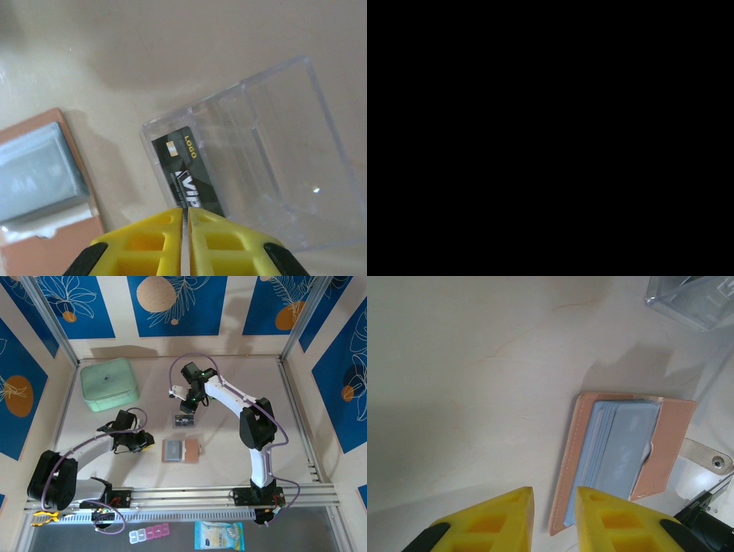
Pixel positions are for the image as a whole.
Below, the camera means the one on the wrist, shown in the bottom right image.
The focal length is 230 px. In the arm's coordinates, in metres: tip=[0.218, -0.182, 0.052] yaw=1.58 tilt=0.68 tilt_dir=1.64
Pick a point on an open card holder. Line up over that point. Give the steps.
Open card holder: at (670, 442)
Spot straight below the gripper: (510, 459)
Error right in the image ≈ 0.166 m
Error up in the image ≈ -0.049 m (measured in the arm's xy plane; from this camera angle, the point appears above the landing spot)
Image right, in the arm's axes = (cos(yaw), sin(yaw)) = (cos(1.58), sin(1.58)) = (-0.009, 1.000)
Image up, in the arm's axes = (-sin(yaw), cos(yaw)) = (-1.000, -0.009)
Move = error right × image right + error up × image up = 0.166 × (-0.009, 1.000) + (-0.049) × (-1.000, -0.009) = (0.048, 0.166) m
Goal = tip + move = (0.218, -0.182) + (0.048, 0.166) = (0.266, -0.016) m
Distance to move = √(0.048² + 0.166²) = 0.173 m
Lined up before the move (within 0.02 m)? 0.173 ≥ 0.02, so no
